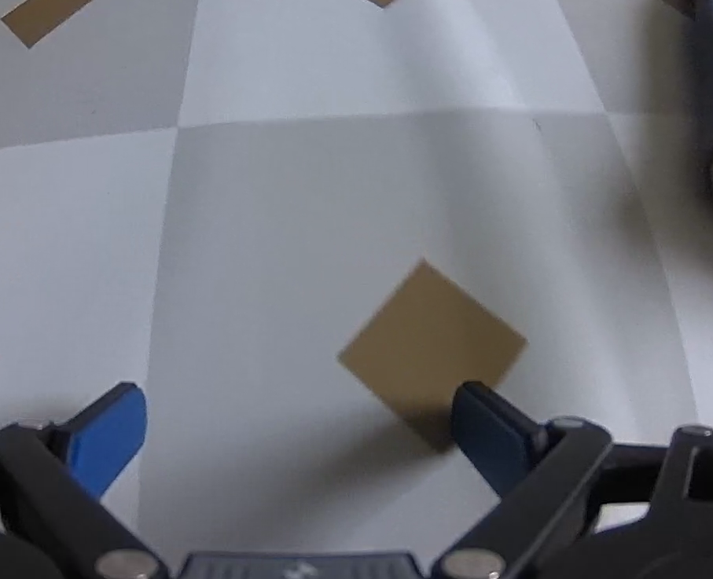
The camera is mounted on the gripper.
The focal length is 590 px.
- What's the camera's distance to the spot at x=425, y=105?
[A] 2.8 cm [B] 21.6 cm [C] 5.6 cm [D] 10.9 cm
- [B]
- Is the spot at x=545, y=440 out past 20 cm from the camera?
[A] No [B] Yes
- [A]
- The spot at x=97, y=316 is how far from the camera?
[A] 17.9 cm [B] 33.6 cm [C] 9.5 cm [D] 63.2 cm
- [A]
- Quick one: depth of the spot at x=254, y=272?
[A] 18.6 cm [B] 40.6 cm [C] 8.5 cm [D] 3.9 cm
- [A]
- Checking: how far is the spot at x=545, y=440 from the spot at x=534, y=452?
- 0.3 cm
